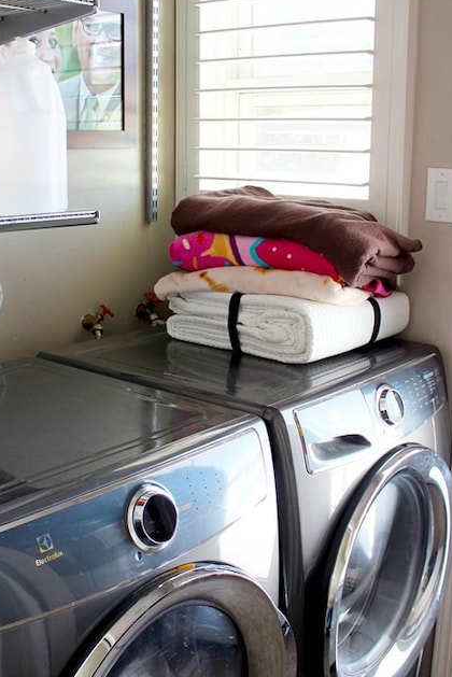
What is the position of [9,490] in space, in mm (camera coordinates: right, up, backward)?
(-308, -215, -1207)

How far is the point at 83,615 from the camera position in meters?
1.17

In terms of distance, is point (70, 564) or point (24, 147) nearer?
point (70, 564)

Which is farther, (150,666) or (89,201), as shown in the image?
(89,201)

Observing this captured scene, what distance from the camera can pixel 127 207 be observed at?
7.57 feet

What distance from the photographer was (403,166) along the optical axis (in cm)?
208

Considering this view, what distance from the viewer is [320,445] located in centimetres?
163

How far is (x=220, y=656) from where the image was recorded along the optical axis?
145 cm

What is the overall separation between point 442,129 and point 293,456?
0.95m

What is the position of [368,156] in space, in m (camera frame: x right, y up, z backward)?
(0.36, 0.46, -2.13)

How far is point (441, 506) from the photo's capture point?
76.8 inches

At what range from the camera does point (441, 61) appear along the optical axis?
201 centimetres

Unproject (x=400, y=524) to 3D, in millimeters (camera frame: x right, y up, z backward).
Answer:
(397, -423, -1955)

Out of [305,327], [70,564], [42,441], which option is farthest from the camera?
[305,327]

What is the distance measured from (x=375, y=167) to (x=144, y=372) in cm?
80

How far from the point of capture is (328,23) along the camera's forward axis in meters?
2.05

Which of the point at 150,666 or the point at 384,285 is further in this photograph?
the point at 384,285

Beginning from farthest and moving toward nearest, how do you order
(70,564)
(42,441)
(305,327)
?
(305,327) → (42,441) → (70,564)

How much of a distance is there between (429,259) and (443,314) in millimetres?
140

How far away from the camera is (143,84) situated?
7.56ft

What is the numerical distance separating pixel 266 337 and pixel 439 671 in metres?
1.03

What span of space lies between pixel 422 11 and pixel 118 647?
159cm

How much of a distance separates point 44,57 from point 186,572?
50.7 inches
